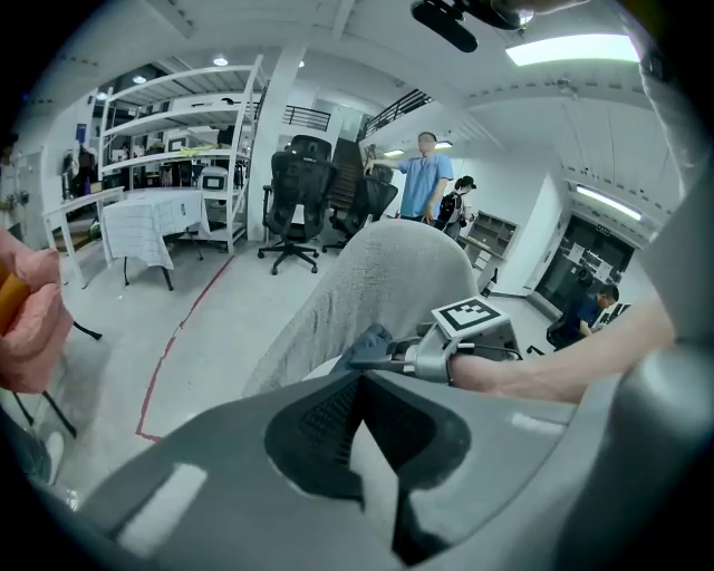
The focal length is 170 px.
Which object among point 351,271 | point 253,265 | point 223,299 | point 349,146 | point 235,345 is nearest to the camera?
point 351,271

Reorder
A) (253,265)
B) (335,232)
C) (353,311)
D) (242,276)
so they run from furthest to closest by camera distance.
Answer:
(335,232) → (253,265) → (242,276) → (353,311)

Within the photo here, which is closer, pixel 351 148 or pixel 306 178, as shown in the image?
pixel 306 178

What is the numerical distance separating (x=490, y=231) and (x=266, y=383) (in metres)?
3.392

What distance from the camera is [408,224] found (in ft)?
0.936

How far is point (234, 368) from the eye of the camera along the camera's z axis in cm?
67.5

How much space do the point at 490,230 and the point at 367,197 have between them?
2.294 metres

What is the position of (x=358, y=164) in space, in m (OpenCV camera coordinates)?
(-0.019, -3.823, 4.562)

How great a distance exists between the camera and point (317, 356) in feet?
0.885

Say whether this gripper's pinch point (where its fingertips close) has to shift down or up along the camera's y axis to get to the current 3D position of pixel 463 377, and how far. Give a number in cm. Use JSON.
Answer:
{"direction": "down", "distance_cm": 2.4}

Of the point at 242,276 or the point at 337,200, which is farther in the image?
the point at 337,200

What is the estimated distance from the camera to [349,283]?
0.869ft

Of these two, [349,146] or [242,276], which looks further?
[349,146]

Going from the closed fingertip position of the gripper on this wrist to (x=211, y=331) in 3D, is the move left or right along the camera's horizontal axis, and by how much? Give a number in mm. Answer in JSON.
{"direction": "left", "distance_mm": 863}

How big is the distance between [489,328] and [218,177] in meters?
2.282

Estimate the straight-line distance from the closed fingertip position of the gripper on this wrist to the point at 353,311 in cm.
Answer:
18.7

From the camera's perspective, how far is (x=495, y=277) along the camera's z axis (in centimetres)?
225.6

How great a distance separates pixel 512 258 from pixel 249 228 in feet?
12.601

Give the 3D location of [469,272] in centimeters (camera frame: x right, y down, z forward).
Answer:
(22.5, -3.1, 31.1)

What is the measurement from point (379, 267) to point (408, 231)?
8.3 centimetres

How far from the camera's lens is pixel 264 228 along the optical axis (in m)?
1.859

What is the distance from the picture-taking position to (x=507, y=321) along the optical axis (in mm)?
128

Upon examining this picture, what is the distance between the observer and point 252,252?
1634mm

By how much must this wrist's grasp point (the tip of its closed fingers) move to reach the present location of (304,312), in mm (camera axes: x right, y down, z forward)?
(-82, -19, 109)

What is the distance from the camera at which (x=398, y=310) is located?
337 millimetres

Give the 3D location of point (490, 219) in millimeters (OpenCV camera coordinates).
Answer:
(2264, -1186, 2376)

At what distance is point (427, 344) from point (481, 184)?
12.709 feet
